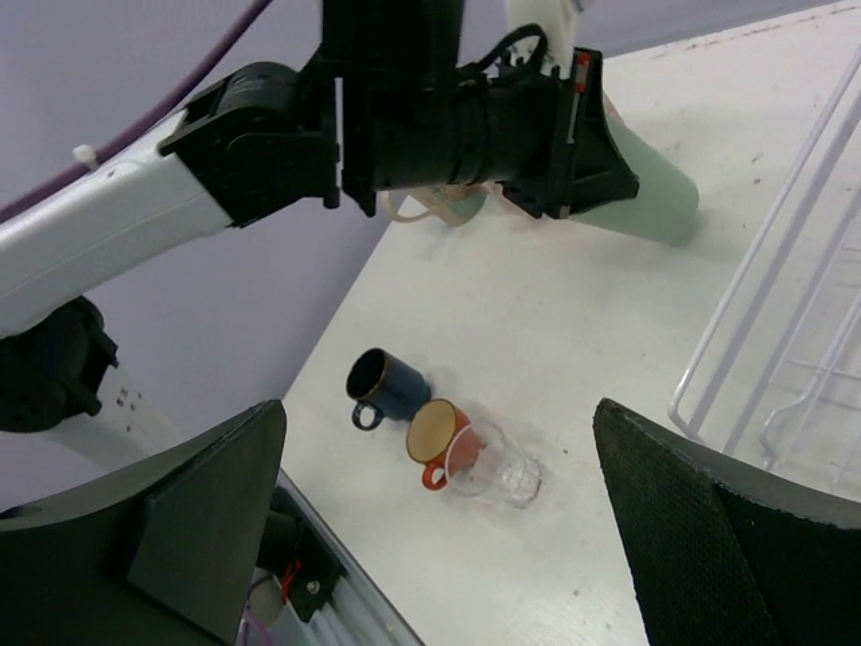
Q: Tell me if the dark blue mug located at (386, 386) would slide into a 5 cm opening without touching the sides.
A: no
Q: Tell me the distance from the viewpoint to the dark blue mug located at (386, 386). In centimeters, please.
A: 55.7 cm
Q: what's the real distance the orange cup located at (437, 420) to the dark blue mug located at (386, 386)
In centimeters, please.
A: 8.1 cm
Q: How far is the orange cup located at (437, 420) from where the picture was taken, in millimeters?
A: 503 mm
